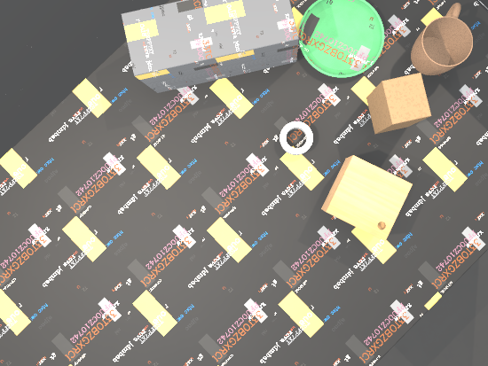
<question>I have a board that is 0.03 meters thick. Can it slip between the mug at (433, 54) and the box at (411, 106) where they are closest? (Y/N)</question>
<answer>Y.</answer>
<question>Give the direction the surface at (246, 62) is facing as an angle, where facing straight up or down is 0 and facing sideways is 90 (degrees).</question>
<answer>90°.</answer>
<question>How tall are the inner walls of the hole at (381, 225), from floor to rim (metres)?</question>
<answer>0.01 meters.</answer>
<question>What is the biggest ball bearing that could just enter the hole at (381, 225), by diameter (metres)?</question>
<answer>0.01 meters.</answer>
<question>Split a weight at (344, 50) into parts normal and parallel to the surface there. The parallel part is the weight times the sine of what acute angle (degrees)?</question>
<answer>0°.</answer>
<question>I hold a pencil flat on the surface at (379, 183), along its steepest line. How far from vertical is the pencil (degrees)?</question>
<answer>90°.</answer>
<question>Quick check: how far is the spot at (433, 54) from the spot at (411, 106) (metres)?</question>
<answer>0.17 meters.</answer>
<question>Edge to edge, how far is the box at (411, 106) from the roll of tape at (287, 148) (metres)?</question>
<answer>0.10 meters.</answer>
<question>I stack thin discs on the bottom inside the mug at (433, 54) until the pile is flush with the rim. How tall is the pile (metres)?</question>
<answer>0.08 meters.</answer>
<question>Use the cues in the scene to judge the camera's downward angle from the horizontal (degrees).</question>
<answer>85°.</answer>
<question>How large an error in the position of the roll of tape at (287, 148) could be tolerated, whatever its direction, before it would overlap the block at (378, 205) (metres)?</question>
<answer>0.06 meters.</answer>
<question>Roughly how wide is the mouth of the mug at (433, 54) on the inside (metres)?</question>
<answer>0.07 meters.</answer>
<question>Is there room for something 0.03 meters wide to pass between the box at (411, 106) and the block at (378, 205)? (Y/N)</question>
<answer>Y.</answer>
